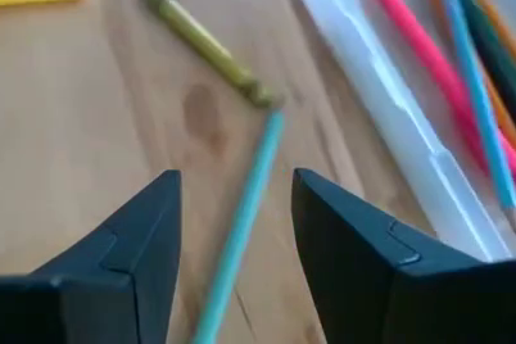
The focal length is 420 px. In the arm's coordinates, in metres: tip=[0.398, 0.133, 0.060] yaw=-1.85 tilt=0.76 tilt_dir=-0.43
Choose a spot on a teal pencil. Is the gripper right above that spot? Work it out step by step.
Teal pencil: pixel (245, 215)
Where the gripper would land: (199, 220)
Gap right in the image ≈ 0.018 m
Gap up in the image ≈ 0.002 m
Image right, in the arm's axes = (cos(yaw), sin(yaw)) = (cos(-1.85), sin(-1.85)) = (-0.276, -0.961)
Image up, in the arm's axes = (-sin(yaw), cos(yaw)) = (0.961, -0.276)
Move = gap right × image right + gap up × image up = 0.018 × (-0.276, -0.961) + 0.002 × (0.961, -0.276) = (-0.003, -0.018) m
Target = tip + move = (0.398, 0.133) + (-0.003, -0.018) = (0.395, 0.115) m
Distance to move = √((-0.003)² + (-0.018)²) = 0.018 m
Lined up (within 0.02 m)? 0.018 < 0.02, so yes
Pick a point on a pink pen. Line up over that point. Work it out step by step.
Pink pen: pixel (444, 75)
Where the gripper would land: (199, 220)
Gap right in the image ≈ 0.125 m
Gap up in the image ≈ 0.074 m
Image right, in the arm's axes = (cos(yaw), sin(yaw)) = (cos(-1.85), sin(-1.85)) = (-0.276, -0.961)
Image up, in the arm's axes = (-sin(yaw), cos(yaw)) = (0.961, -0.276)
Move = gap right × image right + gap up × image up = 0.125 × (-0.276, -0.961) + 0.074 × (0.961, -0.276) = (0.037, -0.141) m
Target = tip + move = (0.398, 0.133) + (0.037, -0.141) = (0.435, -0.008) m
Distance to move = √(0.037² + (-0.141)²) = 0.146 m
Lined up before the move (within 0.02 m)? 0.146 ≥ 0.02, so no
